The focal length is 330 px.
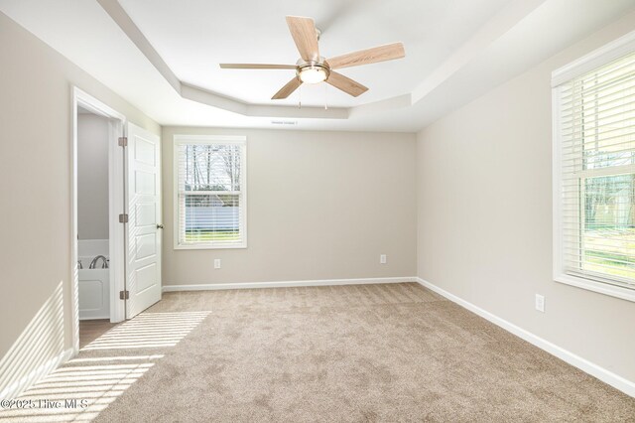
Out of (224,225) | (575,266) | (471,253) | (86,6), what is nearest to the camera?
(86,6)

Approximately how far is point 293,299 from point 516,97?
327 centimetres

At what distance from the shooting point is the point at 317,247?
16.5ft

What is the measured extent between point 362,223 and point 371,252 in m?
0.47

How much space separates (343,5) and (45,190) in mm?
2408

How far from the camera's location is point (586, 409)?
1929 millimetres

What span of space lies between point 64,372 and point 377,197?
162 inches

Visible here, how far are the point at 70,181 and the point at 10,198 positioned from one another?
0.60m

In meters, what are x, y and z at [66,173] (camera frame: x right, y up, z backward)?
(-1.93, 0.29, -2.57)

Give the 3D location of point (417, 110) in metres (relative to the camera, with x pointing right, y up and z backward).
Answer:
(1.21, 1.22, -4.04)

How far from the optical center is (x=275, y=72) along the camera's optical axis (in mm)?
3293

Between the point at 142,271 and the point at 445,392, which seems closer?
the point at 445,392

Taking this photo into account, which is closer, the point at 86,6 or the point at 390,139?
the point at 86,6

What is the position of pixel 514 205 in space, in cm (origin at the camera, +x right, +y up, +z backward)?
(180, 6, -305)

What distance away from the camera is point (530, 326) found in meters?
2.87

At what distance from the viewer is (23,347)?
2123 millimetres

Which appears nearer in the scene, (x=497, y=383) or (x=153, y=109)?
(x=497, y=383)

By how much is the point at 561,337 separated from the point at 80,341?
13.2 ft

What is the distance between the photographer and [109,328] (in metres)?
3.34

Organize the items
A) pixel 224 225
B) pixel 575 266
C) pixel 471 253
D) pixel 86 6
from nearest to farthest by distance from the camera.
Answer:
1. pixel 86 6
2. pixel 575 266
3. pixel 471 253
4. pixel 224 225

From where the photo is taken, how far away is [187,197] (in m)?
4.82

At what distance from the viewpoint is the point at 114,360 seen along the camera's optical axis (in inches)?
102

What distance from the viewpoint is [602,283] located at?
2.24 metres
